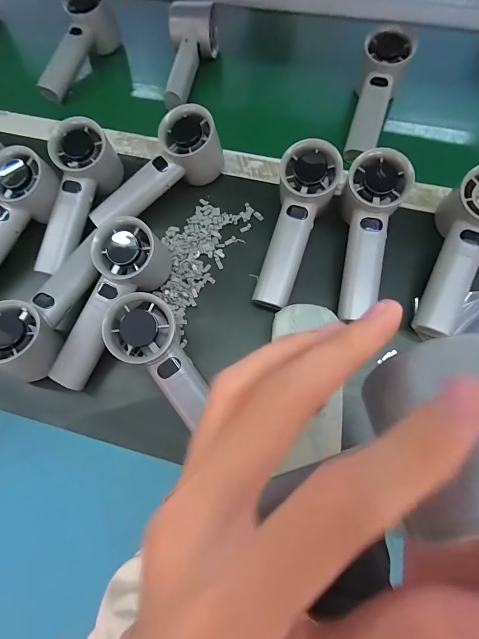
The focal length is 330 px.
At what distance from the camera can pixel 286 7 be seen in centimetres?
83.9

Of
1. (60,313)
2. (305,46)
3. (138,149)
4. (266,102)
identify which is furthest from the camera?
(266,102)

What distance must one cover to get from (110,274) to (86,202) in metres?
0.106

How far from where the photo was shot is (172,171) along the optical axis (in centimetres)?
33.7

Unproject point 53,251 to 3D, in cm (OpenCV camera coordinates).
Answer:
(-18.6, -6.8, 32.8)

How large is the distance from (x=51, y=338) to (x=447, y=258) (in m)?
0.369

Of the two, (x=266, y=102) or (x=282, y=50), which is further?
(x=266, y=102)

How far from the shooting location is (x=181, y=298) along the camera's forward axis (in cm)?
32.9

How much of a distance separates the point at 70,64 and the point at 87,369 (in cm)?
41.2

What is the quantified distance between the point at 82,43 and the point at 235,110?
2.298 ft

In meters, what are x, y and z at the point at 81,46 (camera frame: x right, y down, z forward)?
(-0.210, -0.362, 0.437)

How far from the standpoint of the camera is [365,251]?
0.306 metres

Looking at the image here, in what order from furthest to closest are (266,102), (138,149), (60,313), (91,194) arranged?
(266,102), (138,149), (91,194), (60,313)

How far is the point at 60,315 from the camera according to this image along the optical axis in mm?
301

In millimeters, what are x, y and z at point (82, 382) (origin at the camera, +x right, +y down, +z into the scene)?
(-141, 57, 296)

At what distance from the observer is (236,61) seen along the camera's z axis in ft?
3.167

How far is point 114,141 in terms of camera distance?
0.405m

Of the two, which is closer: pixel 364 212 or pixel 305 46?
pixel 364 212

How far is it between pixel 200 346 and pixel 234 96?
3.313ft

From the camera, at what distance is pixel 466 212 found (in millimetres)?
288

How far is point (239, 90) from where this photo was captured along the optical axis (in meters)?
1.015

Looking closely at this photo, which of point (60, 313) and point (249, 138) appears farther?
point (249, 138)

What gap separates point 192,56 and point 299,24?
0.651 meters
